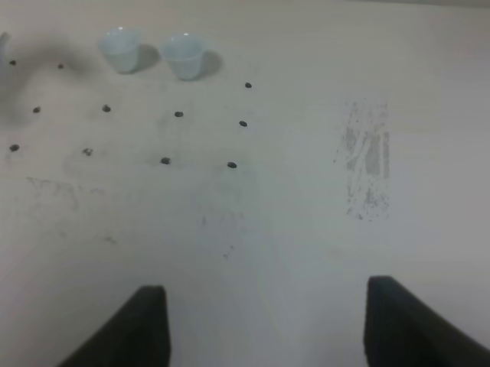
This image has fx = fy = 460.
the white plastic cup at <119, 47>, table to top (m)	0.047
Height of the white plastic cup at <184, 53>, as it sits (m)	0.043
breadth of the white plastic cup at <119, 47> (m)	0.045
